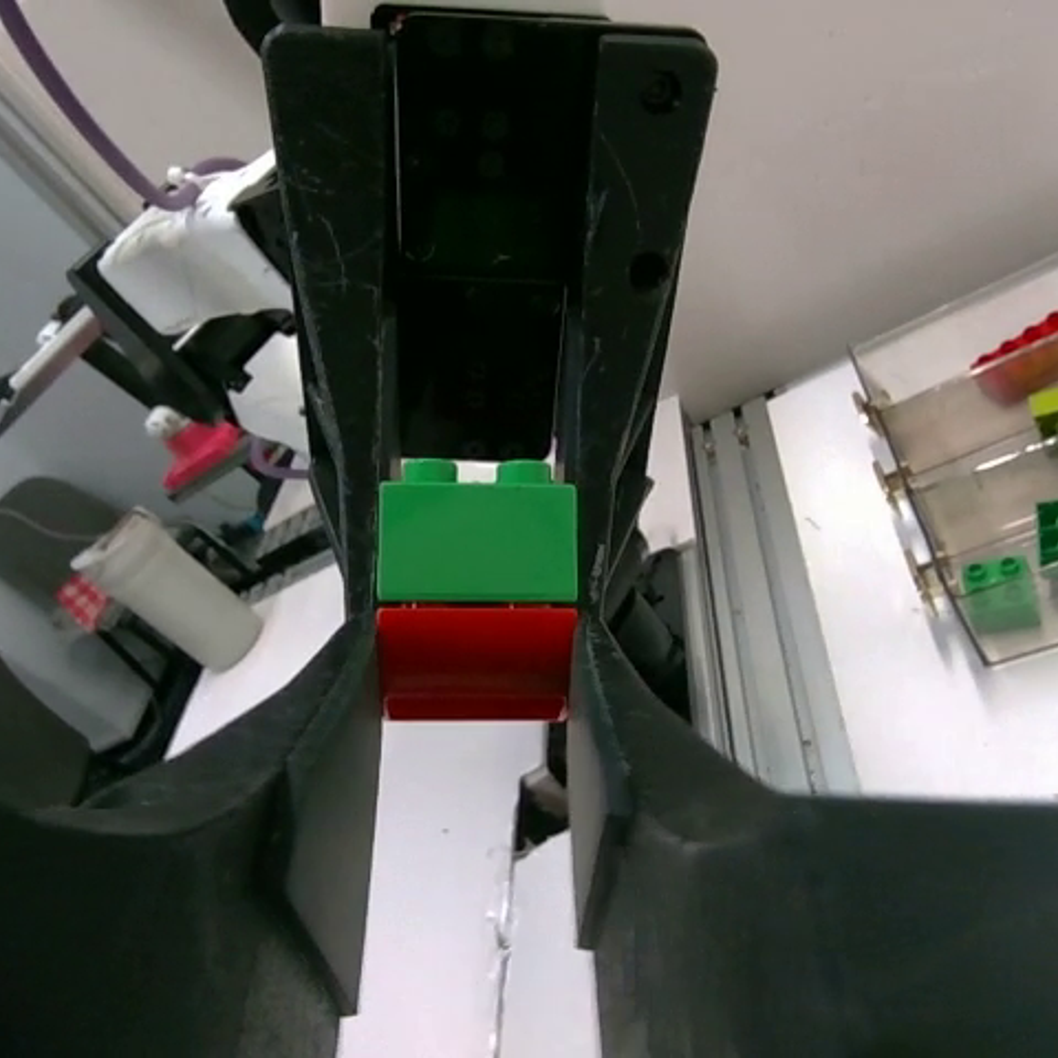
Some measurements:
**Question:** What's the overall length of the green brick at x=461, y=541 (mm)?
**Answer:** 31 mm or so.

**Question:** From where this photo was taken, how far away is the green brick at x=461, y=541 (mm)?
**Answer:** 138 mm, roughly.

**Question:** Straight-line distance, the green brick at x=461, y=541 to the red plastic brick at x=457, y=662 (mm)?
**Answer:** They're about 19 mm apart.

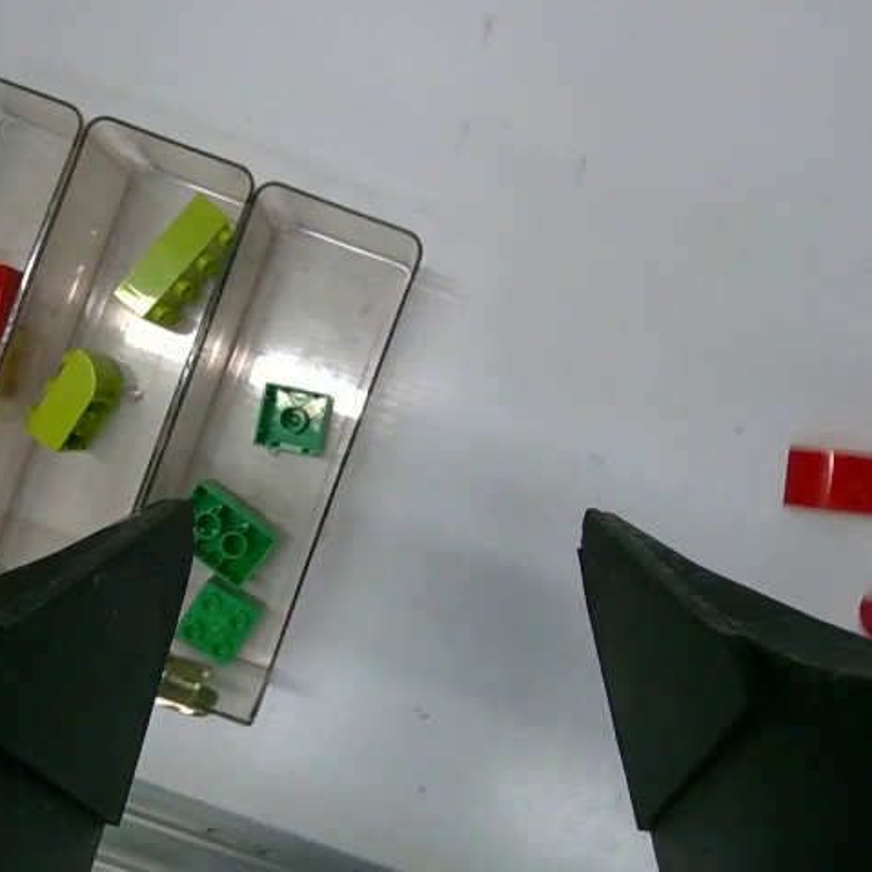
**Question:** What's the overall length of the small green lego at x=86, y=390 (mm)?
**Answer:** 51 mm or so.

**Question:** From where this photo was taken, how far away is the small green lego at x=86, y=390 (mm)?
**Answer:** 333 mm, roughly.

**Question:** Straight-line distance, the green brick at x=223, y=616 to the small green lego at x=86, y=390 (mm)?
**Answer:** They're about 125 mm apart.

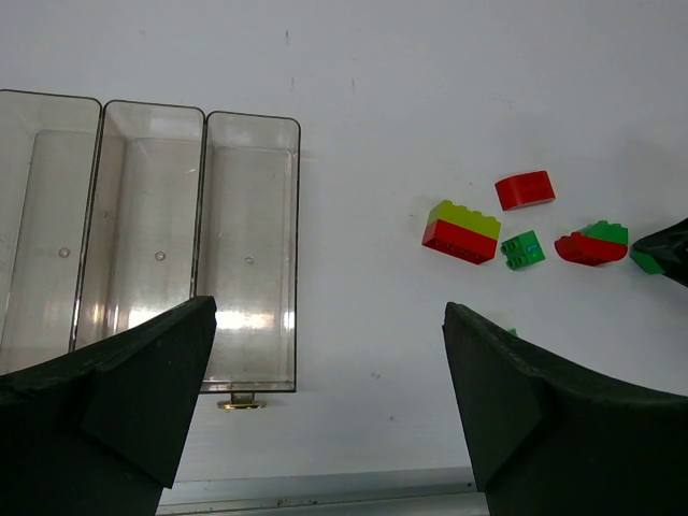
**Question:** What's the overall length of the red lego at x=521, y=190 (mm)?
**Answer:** 57 mm or so.

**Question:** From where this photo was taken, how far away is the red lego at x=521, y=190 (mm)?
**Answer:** 437 mm, roughly.

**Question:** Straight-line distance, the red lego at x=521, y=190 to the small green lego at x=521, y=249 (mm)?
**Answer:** They're about 67 mm apart.

